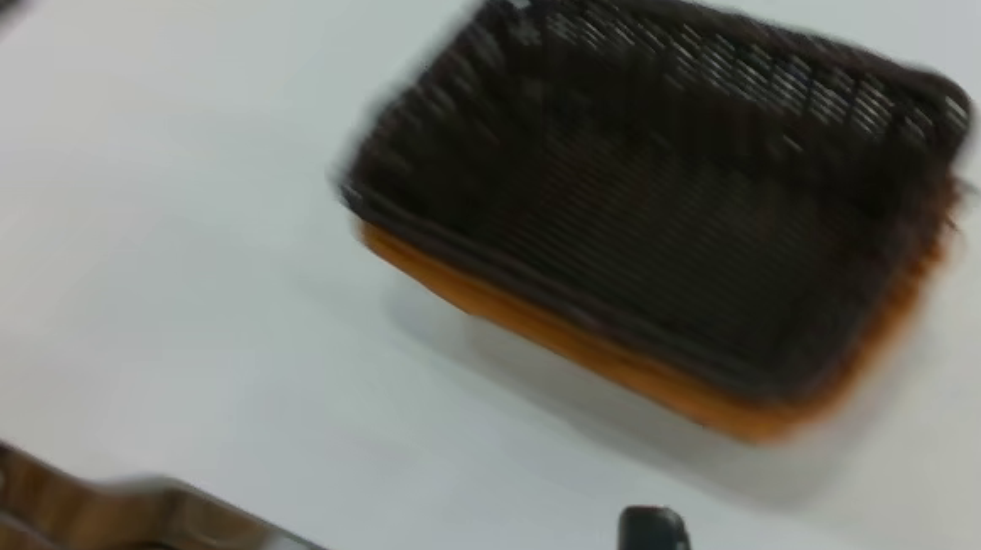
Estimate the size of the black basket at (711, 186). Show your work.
Actual size ≈ 30.3 cm
Opposite edges: (433, 62), (908, 266)
Apparent size = √((908 - 433)² + (266 - 62)²) = 517 px
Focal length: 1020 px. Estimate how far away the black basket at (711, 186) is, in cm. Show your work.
Depth = focal length × actual size / apparent size = 1020 × 30.3 / 517 = 59.8 cm
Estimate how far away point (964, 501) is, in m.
0.531
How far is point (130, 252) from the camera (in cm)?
74.1
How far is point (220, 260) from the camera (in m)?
0.721
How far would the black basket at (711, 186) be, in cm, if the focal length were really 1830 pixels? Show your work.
Depth = focal length × actual size / apparent size = 1830 × 30.3 / 517 = 107.3 cm
